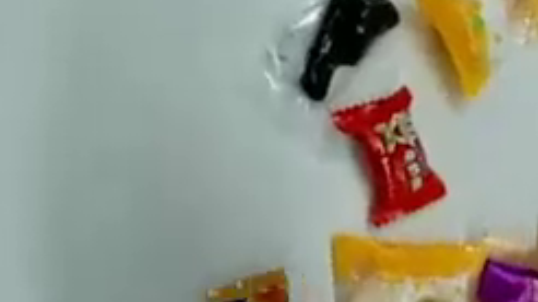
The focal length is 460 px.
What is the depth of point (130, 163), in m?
0.159
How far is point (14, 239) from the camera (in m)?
0.152
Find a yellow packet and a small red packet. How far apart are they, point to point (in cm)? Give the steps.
Yellow packet: pixel (449, 7), depth ≈ 15.7 cm
Small red packet: pixel (405, 182), depth ≈ 15.3 cm
Difference in the image plane ≈ 6.8 cm
Depth difference = 15.7 − 15.3 = 0.4 cm
Total distance = √(difference in the image plane² + depth difference²) = √(6.8² + 0.4²) = 6.8 cm
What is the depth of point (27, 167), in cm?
15.7
